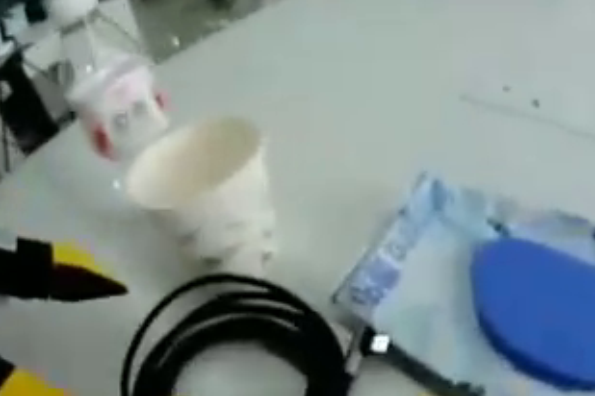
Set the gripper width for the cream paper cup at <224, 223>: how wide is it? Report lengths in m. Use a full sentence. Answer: The estimated width of the cream paper cup at <224, 223> is 0.057 metres.
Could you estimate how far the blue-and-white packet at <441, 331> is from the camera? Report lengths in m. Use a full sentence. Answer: Seen from the camera, the blue-and-white packet at <441, 331> lies at a depth of 0.172 metres.
